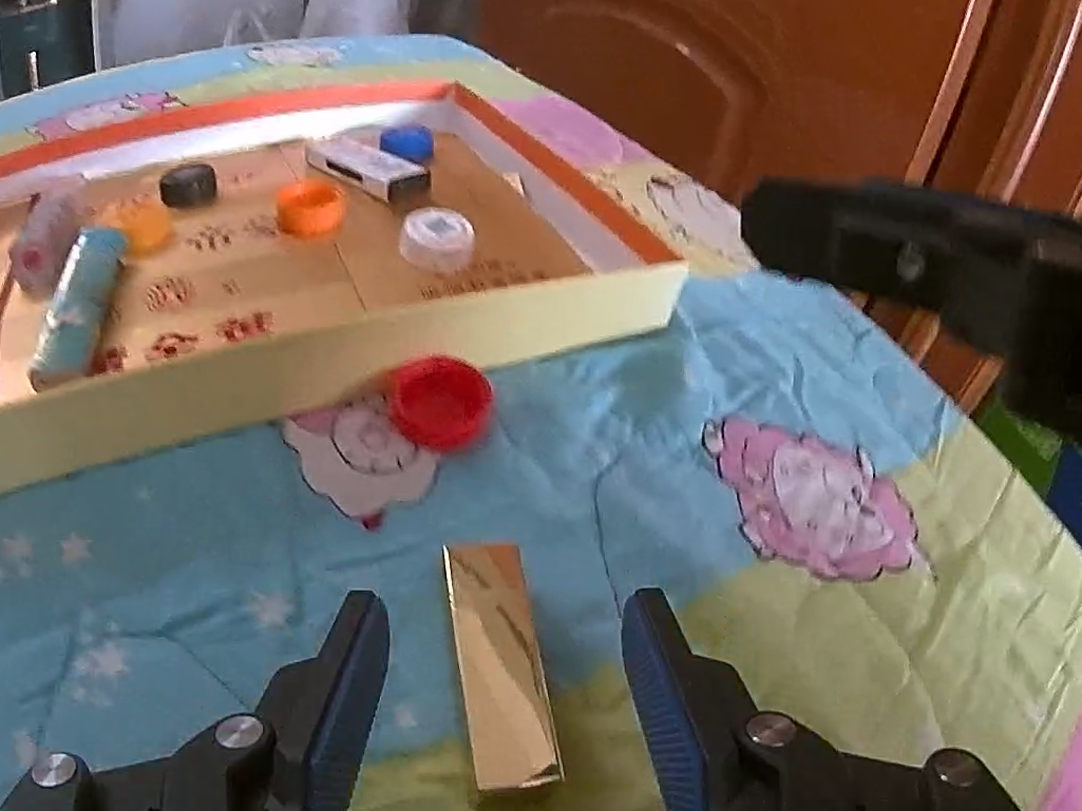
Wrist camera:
(1) Width of the gold bar located at (507,708) please.
Solution: 0.7 inches.
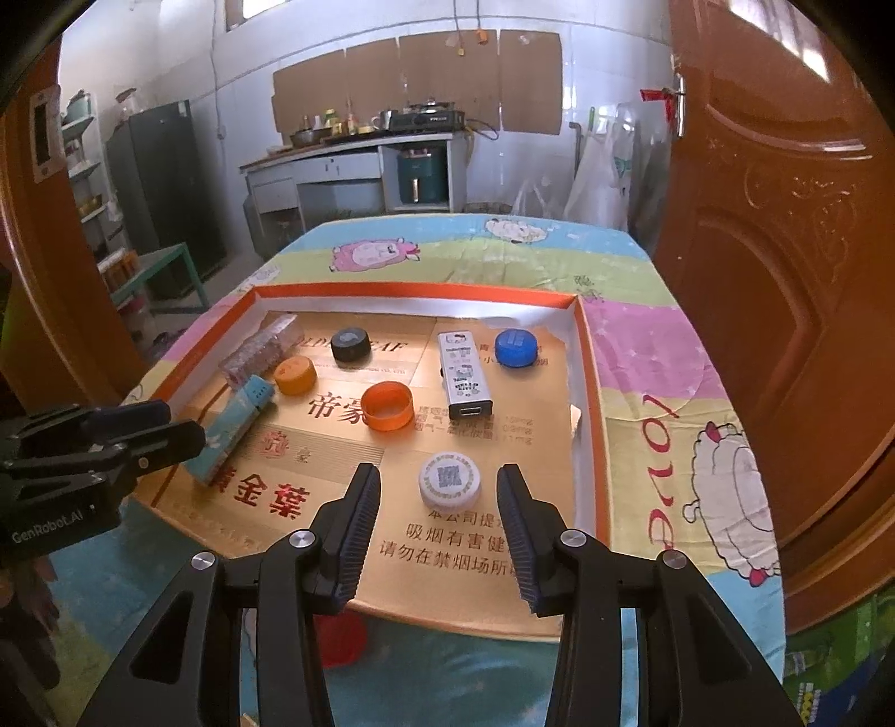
(2) Width of the orange cap located at (386,405) please.
Solution: 1.2 inches.
